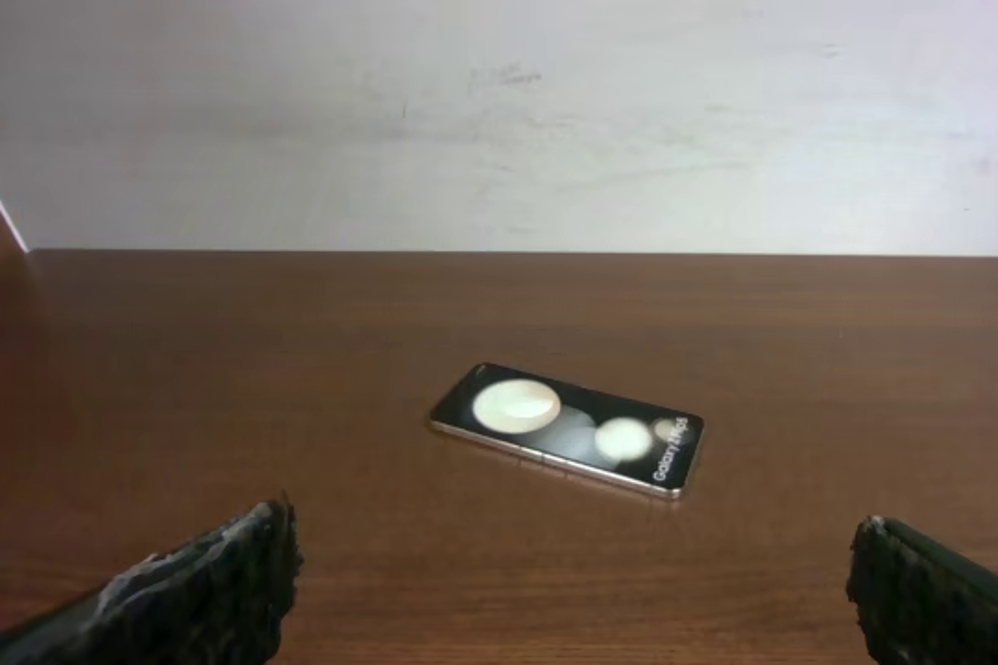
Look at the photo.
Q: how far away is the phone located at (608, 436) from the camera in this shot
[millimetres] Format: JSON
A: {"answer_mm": 371}
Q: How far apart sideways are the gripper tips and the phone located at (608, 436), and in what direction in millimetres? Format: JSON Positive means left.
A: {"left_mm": -14}
